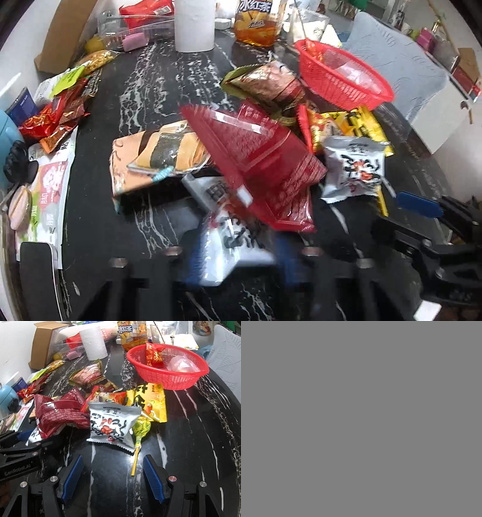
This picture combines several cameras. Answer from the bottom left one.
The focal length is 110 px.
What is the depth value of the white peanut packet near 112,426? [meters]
0.136 meters.

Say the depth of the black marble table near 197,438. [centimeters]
13.7 centimeters.

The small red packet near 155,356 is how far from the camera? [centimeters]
24.2 centimeters.

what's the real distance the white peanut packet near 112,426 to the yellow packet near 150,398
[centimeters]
6.8 centimeters.

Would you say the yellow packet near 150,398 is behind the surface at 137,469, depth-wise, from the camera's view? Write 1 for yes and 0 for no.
1

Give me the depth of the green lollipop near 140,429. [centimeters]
14.0 centimeters.

